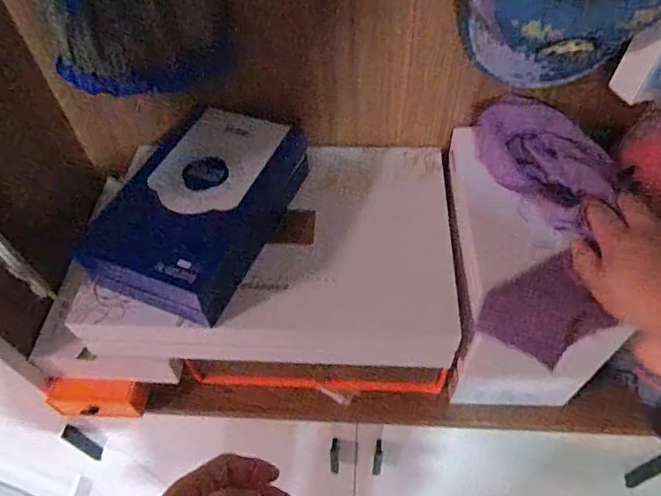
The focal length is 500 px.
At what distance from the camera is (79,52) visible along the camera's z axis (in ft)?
1.501

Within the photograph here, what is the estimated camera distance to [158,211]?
46.7 centimetres

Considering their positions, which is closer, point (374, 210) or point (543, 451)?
point (374, 210)

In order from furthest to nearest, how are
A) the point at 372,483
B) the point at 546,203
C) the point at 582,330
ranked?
the point at 372,483 > the point at 546,203 > the point at 582,330

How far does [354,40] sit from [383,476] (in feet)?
3.622

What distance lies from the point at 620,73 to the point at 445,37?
0.539 feet

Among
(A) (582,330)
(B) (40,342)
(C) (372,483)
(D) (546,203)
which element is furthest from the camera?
(C) (372,483)

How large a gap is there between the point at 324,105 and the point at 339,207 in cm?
11.3

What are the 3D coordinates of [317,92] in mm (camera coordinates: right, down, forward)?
(-14, -165, 535)

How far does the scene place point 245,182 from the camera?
47.8cm

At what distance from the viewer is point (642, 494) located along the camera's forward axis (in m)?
1.204

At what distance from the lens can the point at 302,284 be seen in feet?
1.600

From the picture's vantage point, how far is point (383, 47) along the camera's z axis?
49.3 cm

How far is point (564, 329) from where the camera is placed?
0.410 metres

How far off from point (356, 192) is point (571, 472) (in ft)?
3.672

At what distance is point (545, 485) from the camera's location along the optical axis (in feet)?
4.204

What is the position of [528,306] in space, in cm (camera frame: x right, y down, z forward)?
(16.6, 4.9, 42.2)

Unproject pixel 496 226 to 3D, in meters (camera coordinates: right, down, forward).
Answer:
(0.160, -0.021, 0.486)

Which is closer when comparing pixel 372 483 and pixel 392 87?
pixel 392 87

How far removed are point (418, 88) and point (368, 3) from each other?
0.107 meters

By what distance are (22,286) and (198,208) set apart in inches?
7.73

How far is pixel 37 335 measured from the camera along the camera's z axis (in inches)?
21.10

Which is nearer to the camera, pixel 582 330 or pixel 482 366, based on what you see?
pixel 582 330
